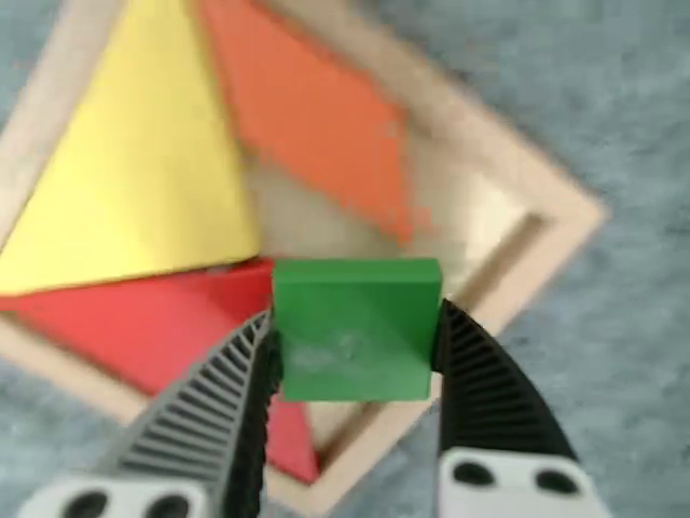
**Question:** Compared with point x=182, y=482, is point x=509, y=242 closer to the camera? Answer yes or no.
**Answer:** no

**Question:** Compared with point x=106, y=128, is point x=280, y=410 closer to the camera? Answer yes or no.
**Answer:** no

**Question:** Work out how far the square wooden tray at pixel x=540, y=232 is from the camera's viewpoint. In mm, please. Leave out the unit.
**Answer:** 127

**Question:** The yellow triangle at pixel x=140, y=183 — depth (mm)? Leave out the unit.
**Answer:** 120

